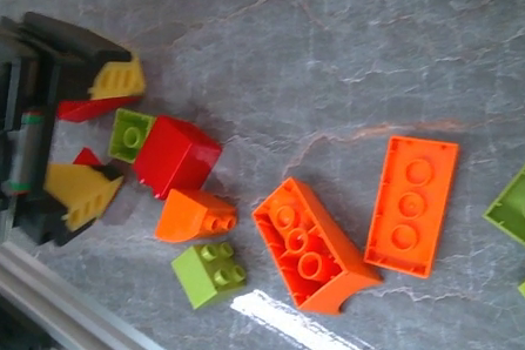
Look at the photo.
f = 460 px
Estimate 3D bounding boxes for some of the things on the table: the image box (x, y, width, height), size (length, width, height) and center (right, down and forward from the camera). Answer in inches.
orange toy block: [253, 177, 130, 138], [2.8, 1.5, 1.5], [0.9, 1.4, 9.3] in
green toy block: [171, 242, 74, 67], [1.3, 1.0, 1.2], [-1.1, 2.3, 10.5] in
orange toy block: [155, 189, 82, 54], [1.4, 1.3, 1.3], [-1.4, 1.1, 10.8] in

